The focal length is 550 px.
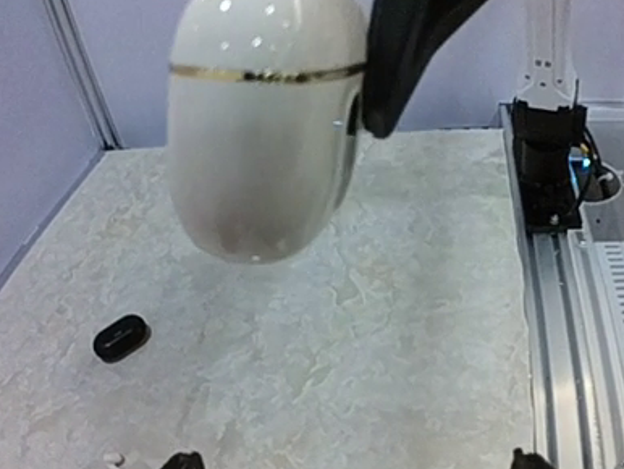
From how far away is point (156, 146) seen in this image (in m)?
1.034

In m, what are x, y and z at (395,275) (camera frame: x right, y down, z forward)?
(0.092, 0.046, 0.605)

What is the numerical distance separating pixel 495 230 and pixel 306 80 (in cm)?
60.0

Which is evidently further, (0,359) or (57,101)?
(57,101)

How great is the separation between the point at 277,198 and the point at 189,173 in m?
0.012

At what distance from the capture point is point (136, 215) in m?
0.796

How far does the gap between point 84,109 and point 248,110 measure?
40.41 inches

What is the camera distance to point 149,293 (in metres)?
0.660

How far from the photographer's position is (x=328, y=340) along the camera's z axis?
554mm

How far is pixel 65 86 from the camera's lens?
0.912 m

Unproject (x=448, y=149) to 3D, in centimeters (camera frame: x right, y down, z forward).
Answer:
(19.7, -12.2, 77.2)

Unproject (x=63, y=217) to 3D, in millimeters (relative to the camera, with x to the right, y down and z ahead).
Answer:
(-404, -23, 836)

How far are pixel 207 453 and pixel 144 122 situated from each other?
0.709 m

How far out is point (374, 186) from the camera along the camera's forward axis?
73.8 centimetres

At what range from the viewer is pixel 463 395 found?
0.472 m

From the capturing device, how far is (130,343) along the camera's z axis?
0.589 meters

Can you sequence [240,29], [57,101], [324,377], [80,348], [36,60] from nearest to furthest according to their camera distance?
1. [240,29]
2. [324,377]
3. [80,348]
4. [36,60]
5. [57,101]

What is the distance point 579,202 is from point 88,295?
630 mm

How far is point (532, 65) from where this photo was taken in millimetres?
509

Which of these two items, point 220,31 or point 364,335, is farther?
point 364,335

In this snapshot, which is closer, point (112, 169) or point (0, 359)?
point (0, 359)

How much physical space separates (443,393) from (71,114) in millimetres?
812

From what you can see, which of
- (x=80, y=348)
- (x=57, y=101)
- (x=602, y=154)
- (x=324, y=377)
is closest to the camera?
(x=324, y=377)
